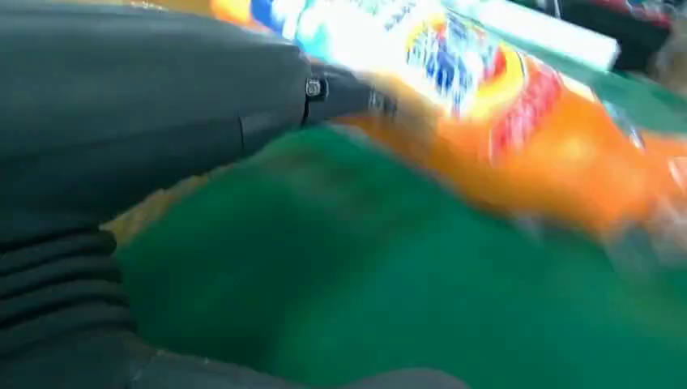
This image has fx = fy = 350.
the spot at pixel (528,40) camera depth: 67.4 centimetres
